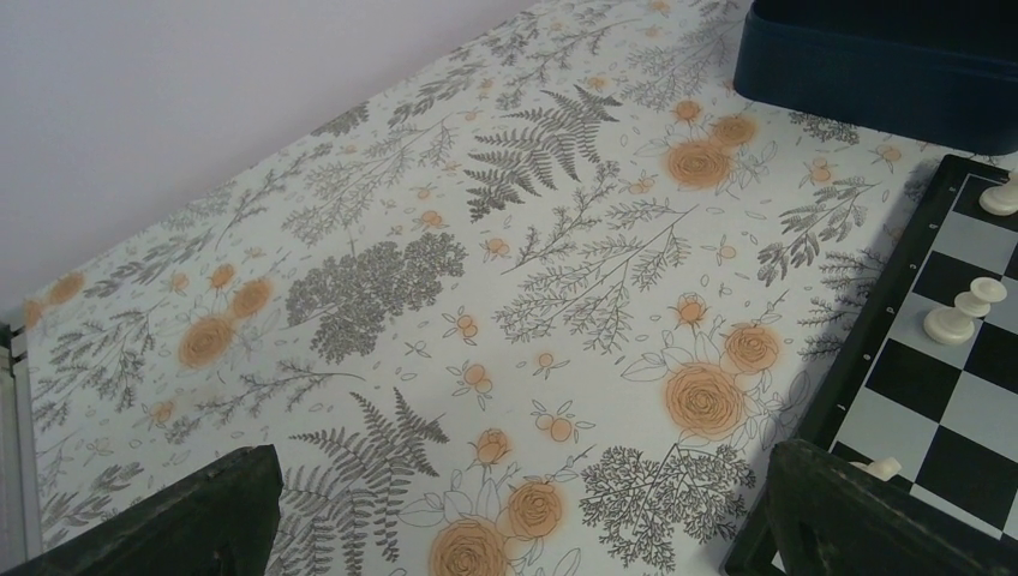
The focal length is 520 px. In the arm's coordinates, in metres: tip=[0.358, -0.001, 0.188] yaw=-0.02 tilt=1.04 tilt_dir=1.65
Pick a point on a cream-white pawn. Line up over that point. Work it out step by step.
Cream-white pawn: pixel (948, 324)
Where the gripper would land: (590, 572)
Offset right in the image ≈ 0.181 m
Offset up in the image ≈ 0.099 m
Image right, in the arm's axes = (cos(yaw), sin(yaw)) = (cos(-0.02), sin(-0.02)) = (1.000, -0.020)
Image up, in the arm's axes = (-sin(yaw), cos(yaw)) = (0.020, 1.000)
Move = offset right × image right + offset up × image up = 0.181 × (1.000, -0.020) + 0.099 × (0.020, 1.000) = (0.183, 0.095) m
New position = tip + move = (0.358, -0.001) + (0.183, 0.095) = (0.541, 0.094) m
Length of the move = √(0.183² + 0.095²) = 0.206 m
Lined up before moving (within 0.02 m)? 0.206 ≥ 0.02, so no
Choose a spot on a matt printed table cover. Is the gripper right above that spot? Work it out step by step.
Matt printed table cover: pixel (510, 300)
Where the gripper would land: (590, 572)
Offset right in the image ≈ -0.037 m
Offset up in the image ≈ 0.153 m
Image right, in the arm's axes = (cos(yaw), sin(yaw)) = (cos(-0.02), sin(-0.02)) = (1.000, -0.020)
Image up, in the arm's axes = (-sin(yaw), cos(yaw)) = (0.020, 1.000)
Move = offset right × image right + offset up × image up = -0.037 × (1.000, -0.020) + 0.153 × (0.020, 1.000) = (-0.034, 0.154) m
New position = tip + move = (0.358, -0.001) + (-0.034, 0.154) = (0.324, 0.153) m
Length of the move = √((-0.034)² + 0.154²) = 0.158 m
Lined up (within 0.02 m)? 0.158 ≥ 0.02, so no
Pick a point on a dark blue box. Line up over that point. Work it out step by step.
Dark blue box: pixel (896, 66)
Where the gripper would land: (590, 572)
Offset right in the image ≈ 0.211 m
Offset up in the image ≈ 0.261 m
Image right, in the arm's axes = (cos(yaw), sin(yaw)) = (cos(-0.02), sin(-0.02)) = (1.000, -0.020)
Image up, in the arm's axes = (-sin(yaw), cos(yaw)) = (0.020, 1.000)
Move = offset right × image right + offset up × image up = 0.211 × (1.000, -0.020) + 0.261 × (0.020, 1.000) = (0.216, 0.257) m
New position = tip + move = (0.358, -0.001) + (0.216, 0.257) = (0.574, 0.256) m
Length of the move = √(0.216² + 0.257²) = 0.336 m
Lined up before moving (within 0.02 m)? 0.336 ≥ 0.02, so no
